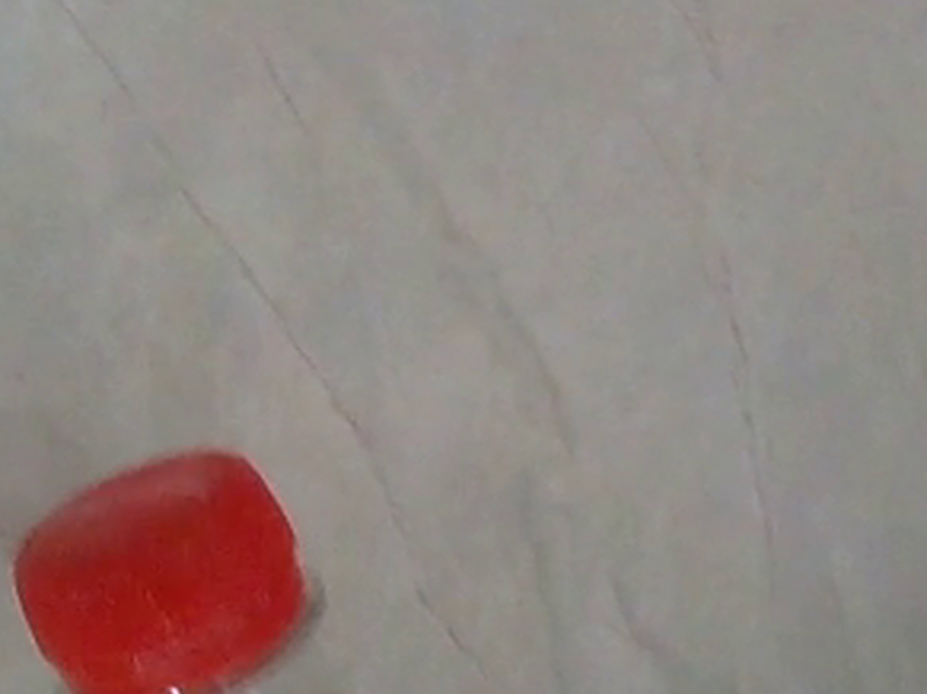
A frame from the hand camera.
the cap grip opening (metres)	0.029
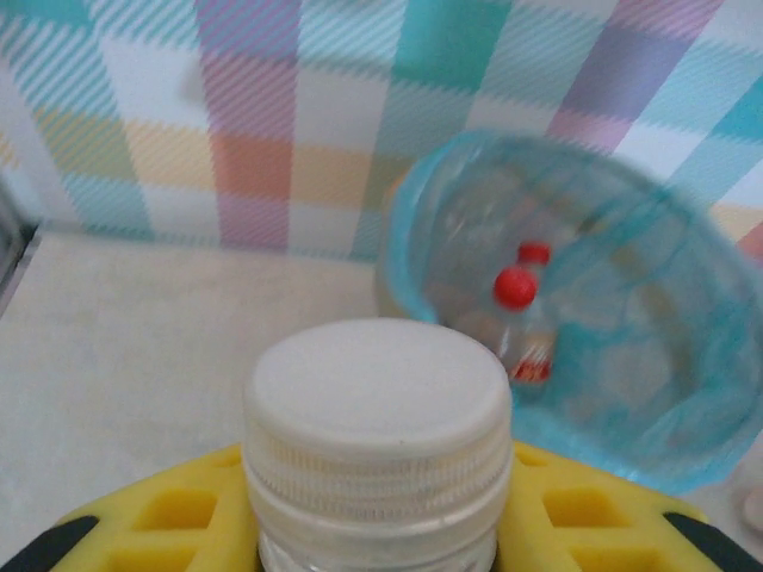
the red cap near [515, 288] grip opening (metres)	0.031
